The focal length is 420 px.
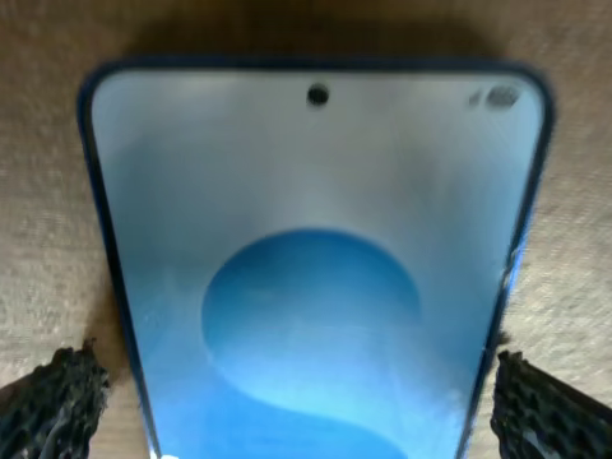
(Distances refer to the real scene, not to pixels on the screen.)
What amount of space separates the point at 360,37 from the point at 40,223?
0.071 meters

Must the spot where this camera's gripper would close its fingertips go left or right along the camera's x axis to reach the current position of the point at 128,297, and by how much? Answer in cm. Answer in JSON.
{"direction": "left", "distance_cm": 3.3}

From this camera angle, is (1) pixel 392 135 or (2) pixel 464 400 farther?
(2) pixel 464 400

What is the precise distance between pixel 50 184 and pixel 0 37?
26mm

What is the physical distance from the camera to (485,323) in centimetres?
8.3

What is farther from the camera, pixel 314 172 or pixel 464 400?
pixel 464 400

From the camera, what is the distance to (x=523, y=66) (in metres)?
0.072

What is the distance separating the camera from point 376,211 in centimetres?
7.2

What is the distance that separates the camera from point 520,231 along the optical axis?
0.075 m

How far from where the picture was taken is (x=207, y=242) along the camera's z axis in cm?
7.4

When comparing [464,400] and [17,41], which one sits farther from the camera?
[464,400]

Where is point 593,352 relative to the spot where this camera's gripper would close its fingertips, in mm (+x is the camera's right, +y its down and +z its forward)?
(71, -4, 5)

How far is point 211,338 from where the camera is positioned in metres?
0.083

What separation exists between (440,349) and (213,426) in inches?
2.11

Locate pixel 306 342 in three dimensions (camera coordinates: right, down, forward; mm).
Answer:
(0, 23, 83)

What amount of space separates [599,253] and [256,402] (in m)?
0.081

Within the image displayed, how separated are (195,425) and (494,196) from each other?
0.080m

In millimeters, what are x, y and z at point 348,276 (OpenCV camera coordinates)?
(8, 9, 77)

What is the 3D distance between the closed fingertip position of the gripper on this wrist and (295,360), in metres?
0.012

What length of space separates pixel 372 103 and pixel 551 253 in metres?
0.054

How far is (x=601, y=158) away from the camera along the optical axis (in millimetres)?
79

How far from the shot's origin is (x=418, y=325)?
8.2cm

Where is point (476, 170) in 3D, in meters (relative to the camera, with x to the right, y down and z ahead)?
(0.028, -0.010, 0.069)

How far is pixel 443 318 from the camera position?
0.269 feet
